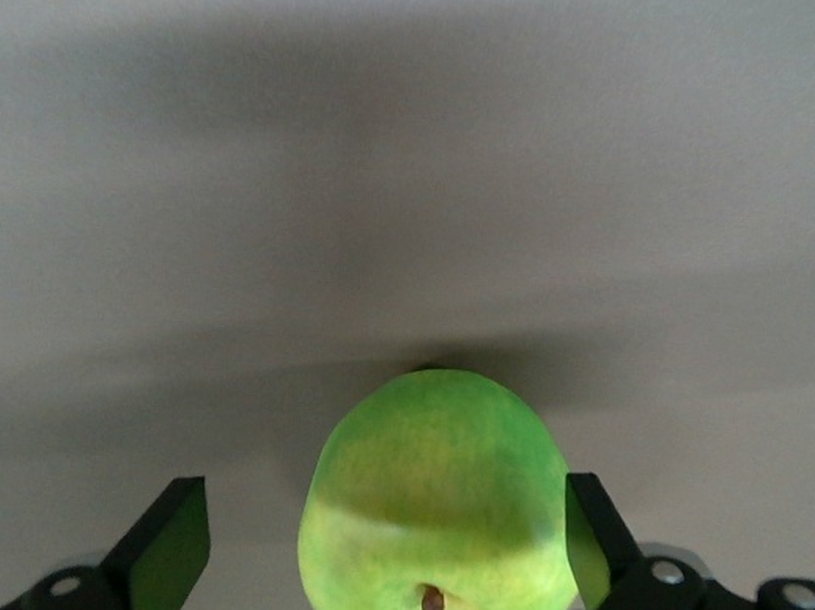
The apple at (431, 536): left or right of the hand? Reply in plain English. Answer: The apple at (431, 536) lies to the gripper's right.
